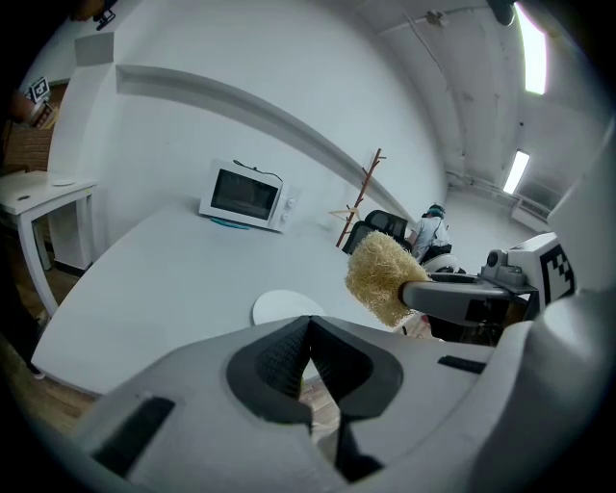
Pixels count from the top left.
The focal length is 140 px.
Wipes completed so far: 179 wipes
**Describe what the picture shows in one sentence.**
A fisheye view from a gripper shows a white table with a microwave and a round white plate on it, a second gripper holding a tan fuzzy scrubber, and a wooden coat stand, dark chairs and a person in the background.

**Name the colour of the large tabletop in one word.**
White

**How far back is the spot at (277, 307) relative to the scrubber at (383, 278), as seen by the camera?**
0.154 m

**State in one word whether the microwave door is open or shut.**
Shut

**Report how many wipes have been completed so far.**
So far, 179 wipes have been completed.

